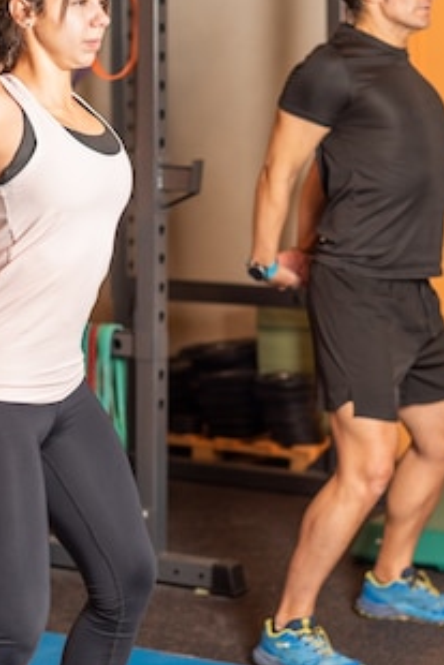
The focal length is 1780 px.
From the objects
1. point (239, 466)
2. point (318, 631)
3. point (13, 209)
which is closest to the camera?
point (13, 209)

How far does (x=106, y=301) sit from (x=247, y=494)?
2.41 ft

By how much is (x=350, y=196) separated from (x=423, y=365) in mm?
426

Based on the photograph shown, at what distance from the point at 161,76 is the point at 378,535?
4.25ft

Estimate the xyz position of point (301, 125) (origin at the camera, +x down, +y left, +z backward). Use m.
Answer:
(-0.44, -0.17, -3.76)

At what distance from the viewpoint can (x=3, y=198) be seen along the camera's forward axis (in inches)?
97.5

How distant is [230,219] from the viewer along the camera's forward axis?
240 inches

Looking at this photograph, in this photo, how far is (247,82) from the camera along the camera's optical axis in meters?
6.01

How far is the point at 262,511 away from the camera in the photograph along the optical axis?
5233 millimetres

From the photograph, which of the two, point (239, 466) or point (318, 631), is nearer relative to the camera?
point (318, 631)

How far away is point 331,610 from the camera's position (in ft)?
13.8

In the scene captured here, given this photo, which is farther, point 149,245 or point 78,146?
point 149,245

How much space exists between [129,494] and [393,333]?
4.03 ft

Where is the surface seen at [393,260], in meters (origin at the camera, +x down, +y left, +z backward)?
(-0.15, -0.36, -3.77)

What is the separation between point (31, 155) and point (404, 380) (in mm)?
1654

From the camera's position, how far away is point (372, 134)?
372 centimetres

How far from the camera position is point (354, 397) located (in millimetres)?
3699

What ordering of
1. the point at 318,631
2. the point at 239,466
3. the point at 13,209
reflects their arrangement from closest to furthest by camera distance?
the point at 13,209
the point at 318,631
the point at 239,466

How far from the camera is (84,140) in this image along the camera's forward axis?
8.35 ft

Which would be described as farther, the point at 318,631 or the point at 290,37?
the point at 290,37

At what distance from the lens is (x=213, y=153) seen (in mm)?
6099

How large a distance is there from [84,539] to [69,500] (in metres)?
0.07

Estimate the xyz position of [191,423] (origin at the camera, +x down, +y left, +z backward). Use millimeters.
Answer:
(291, 96, -5702)
